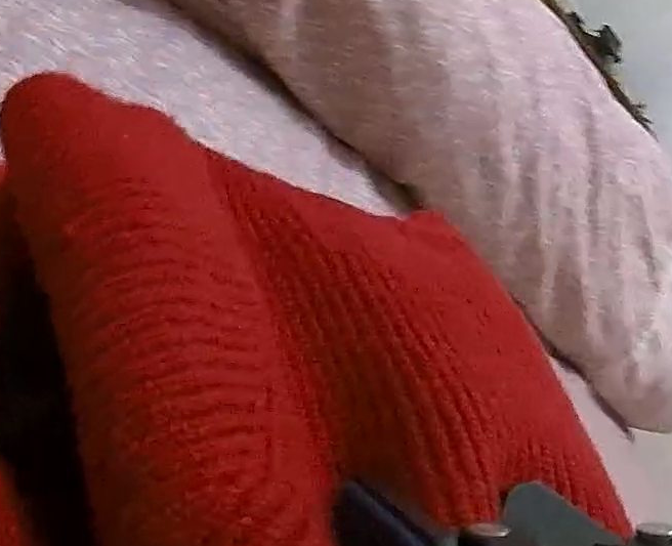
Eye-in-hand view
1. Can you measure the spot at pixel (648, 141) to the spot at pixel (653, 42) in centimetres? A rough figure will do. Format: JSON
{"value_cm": 209}
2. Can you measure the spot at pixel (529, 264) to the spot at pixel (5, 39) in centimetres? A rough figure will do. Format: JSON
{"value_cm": 53}
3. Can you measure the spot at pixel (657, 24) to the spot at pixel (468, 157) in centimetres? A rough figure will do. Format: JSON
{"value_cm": 257}
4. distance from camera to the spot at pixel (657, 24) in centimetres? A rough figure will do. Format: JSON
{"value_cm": 272}
